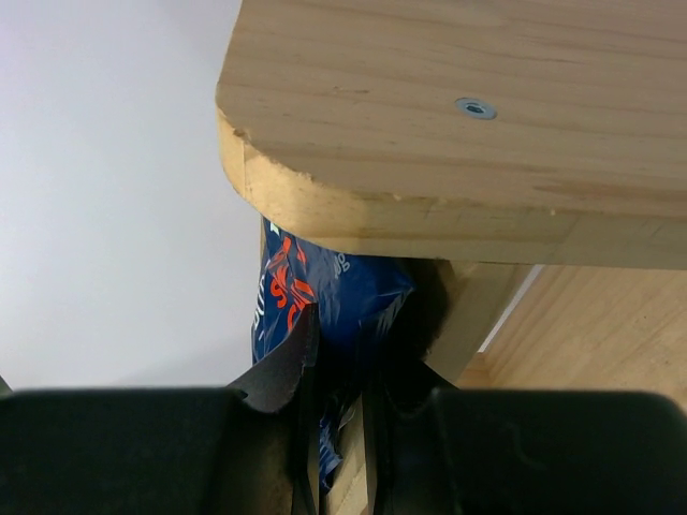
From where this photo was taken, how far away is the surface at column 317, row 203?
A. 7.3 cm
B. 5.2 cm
A
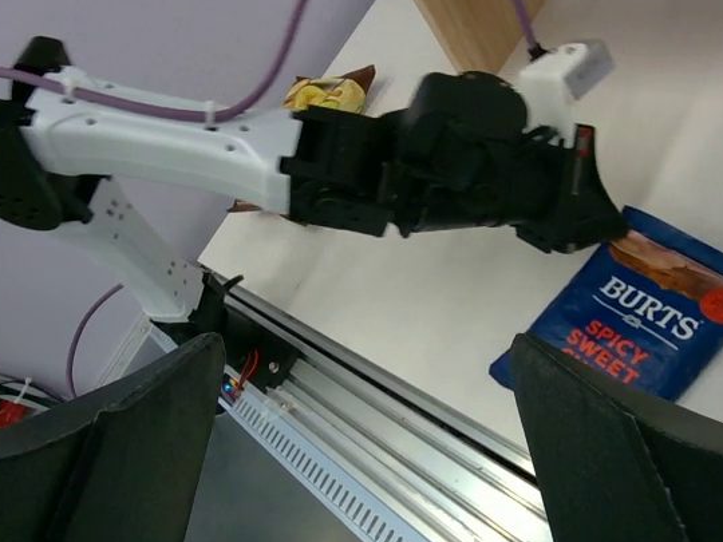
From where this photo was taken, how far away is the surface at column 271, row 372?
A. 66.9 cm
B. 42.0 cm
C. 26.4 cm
A
